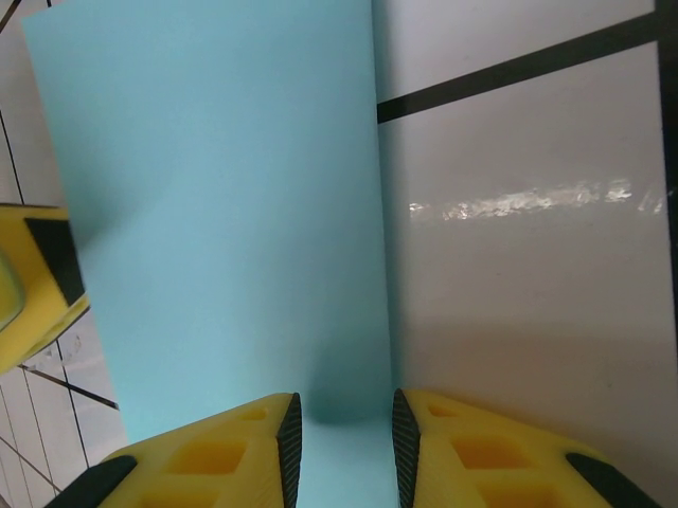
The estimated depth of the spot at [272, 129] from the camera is 0.091 m.
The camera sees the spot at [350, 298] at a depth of 0.092 m.
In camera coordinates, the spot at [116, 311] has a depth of 0.125 m.
